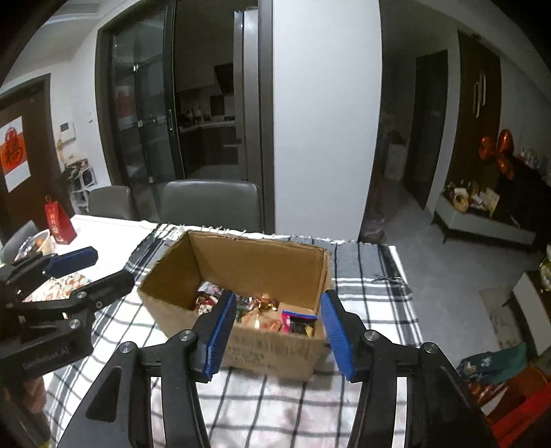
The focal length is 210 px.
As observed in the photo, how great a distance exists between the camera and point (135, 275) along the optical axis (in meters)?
0.441

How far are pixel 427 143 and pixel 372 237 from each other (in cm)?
172.3

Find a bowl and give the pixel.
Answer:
[36,243]

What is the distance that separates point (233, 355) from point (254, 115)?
1311 mm

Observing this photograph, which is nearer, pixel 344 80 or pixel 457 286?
pixel 344 80

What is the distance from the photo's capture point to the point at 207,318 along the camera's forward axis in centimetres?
8.7

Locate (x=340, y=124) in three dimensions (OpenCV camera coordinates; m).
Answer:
(0.339, -0.619, 1.018)

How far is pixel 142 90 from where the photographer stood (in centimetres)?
108.1

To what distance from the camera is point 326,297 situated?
0.360 ft

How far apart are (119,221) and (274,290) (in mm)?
701

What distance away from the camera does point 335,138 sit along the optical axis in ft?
3.510

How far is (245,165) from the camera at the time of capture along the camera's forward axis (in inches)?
59.56

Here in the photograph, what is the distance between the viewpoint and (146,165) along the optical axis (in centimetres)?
147.5

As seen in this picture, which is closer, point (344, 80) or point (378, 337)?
point (378, 337)

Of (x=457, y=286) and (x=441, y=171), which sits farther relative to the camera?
(x=441, y=171)

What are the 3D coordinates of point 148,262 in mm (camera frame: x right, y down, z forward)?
(-342, 65, 482)

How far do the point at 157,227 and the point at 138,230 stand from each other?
0.074 meters

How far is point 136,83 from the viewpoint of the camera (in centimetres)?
104.0
